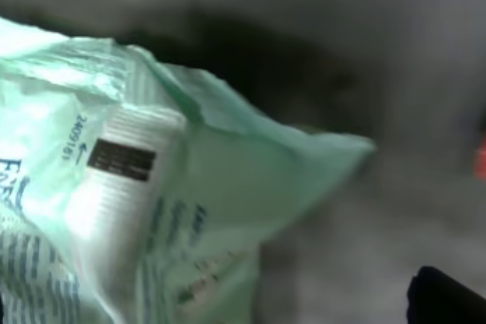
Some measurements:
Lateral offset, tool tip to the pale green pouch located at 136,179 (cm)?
Close to 1.2cm left.
